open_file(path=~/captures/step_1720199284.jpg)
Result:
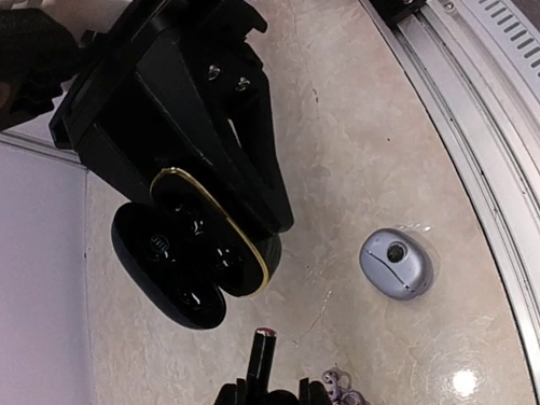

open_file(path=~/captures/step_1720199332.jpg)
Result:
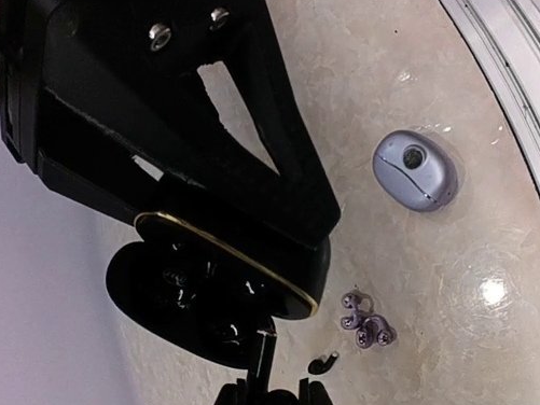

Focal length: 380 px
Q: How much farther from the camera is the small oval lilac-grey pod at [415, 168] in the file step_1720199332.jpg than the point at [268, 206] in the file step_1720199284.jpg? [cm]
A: 10.5
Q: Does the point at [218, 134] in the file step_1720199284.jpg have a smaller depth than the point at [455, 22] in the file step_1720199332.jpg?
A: Yes
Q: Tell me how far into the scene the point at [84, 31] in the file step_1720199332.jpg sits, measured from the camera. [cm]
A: 6.3
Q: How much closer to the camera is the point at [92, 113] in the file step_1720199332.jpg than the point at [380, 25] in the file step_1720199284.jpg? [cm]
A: 29.1
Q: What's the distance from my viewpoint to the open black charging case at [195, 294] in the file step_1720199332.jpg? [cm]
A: 10.2
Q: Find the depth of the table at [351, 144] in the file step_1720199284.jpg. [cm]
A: 36.0
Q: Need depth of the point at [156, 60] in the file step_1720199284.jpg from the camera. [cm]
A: 12.1
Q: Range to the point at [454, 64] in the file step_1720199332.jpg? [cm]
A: 23.9
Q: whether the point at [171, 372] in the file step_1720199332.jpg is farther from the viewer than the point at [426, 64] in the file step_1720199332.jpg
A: Yes
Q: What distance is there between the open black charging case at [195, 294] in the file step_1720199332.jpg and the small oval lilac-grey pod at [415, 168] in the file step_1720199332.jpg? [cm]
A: 18.5
